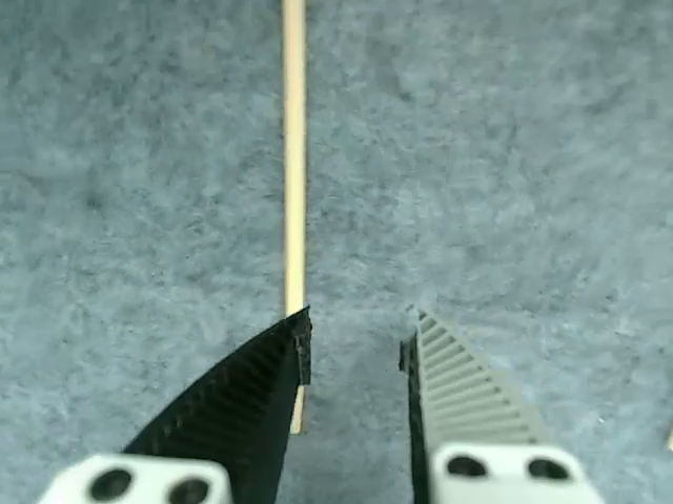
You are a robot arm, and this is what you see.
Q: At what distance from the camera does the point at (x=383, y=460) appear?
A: 15 centimetres
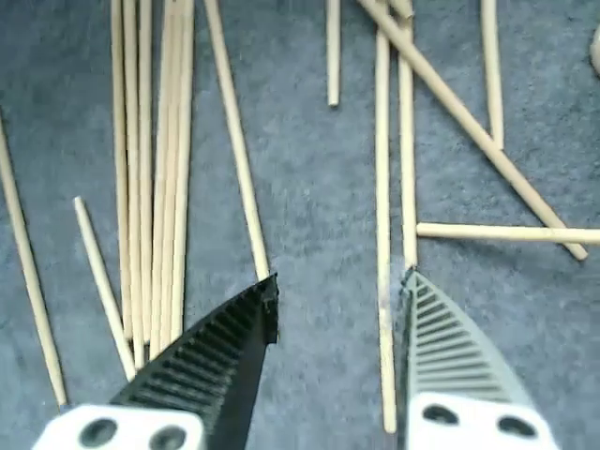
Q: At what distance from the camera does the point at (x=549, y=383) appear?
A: 18 centimetres
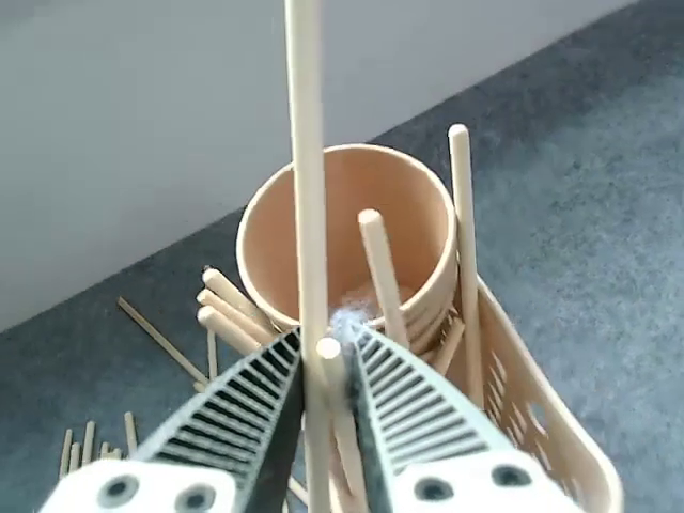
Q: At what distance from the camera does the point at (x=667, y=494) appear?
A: 25 centimetres
